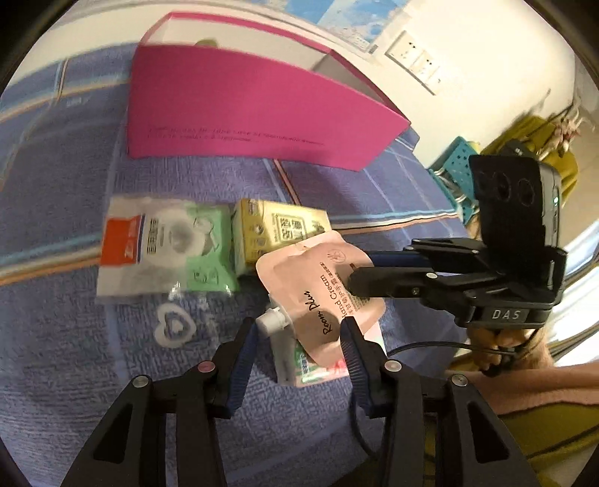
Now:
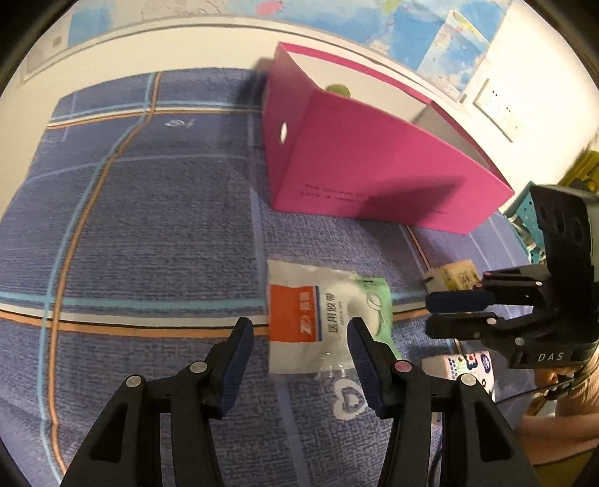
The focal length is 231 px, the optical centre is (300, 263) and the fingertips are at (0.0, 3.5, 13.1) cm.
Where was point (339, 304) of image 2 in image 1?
[162, 228]
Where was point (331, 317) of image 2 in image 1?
[151, 240]
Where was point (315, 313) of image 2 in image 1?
[138, 238]
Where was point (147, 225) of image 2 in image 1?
[33, 186]
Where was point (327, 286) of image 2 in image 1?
[154, 213]
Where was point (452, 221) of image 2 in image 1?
[342, 157]
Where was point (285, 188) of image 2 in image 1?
[134, 134]
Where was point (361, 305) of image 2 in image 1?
[187, 228]
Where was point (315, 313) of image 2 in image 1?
[137, 238]
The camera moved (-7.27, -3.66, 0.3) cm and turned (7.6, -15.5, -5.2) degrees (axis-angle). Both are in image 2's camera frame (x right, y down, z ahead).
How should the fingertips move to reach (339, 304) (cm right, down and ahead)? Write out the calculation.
Same point in image 1: (162, 228)
Lens distortion: too large to triangulate
Estimated depth ≈ 14.5 cm
Right of the camera = (x - centre x) · depth / focal length = (339 - 300) · 14.5 / 231 = 2.4 cm
Down from the camera = (y - centre y) · depth / focal length = (304 - 263) · 14.5 / 231 = 2.6 cm
From the fingertips = (right, down, depth) - fingertips = (2.4, 2.6, 14.5) - (0.0, 3.5, 13.1) = (2.4, -0.9, 1.4) cm
Between the fingers? no
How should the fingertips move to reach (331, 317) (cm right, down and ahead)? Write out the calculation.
Same point in image 1: (151, 240)
Lens distortion: too large to triangulate
Estimated depth ≈ 13.9 cm
Right of the camera = (x - centre x) · depth / focal length = (331 - 300) · 13.9 / 231 = 1.9 cm
Down from the camera = (y - centre y) · depth / focal length = (317 - 263) · 13.9 / 231 = 3.2 cm
From the fingertips = (right, down, depth) - fingertips = (1.9, 3.2, 13.9) - (0.0, 3.5, 13.1) = (1.9, -0.3, 0.8) cm
Between the fingers? maybe
